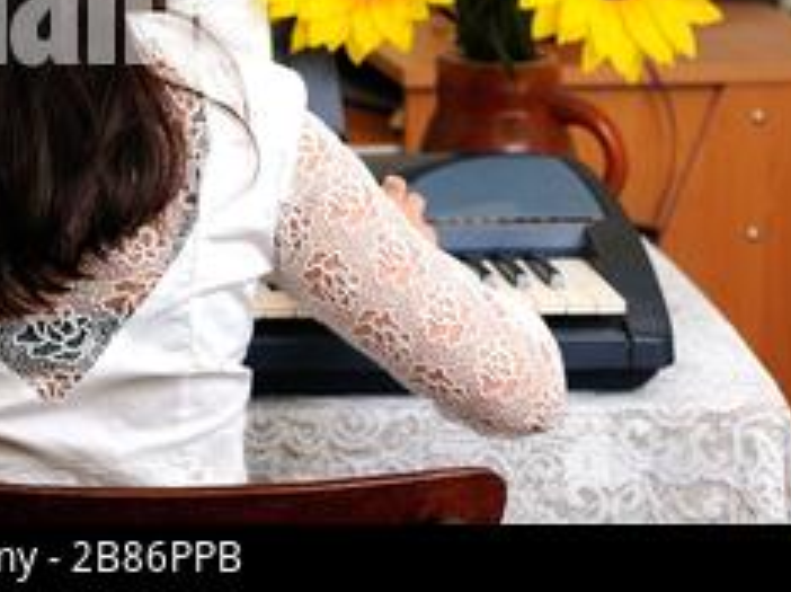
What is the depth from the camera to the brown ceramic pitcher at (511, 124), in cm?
202.5
